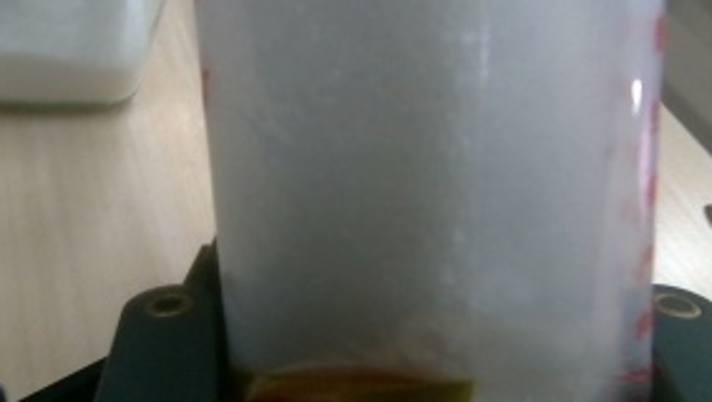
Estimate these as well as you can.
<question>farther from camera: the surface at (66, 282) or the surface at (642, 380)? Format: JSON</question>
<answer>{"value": "surface at (66, 282)"}</answer>
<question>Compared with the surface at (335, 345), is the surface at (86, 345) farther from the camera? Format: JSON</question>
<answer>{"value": true}</answer>
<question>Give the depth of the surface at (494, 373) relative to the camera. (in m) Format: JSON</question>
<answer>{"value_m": 0.062}</answer>
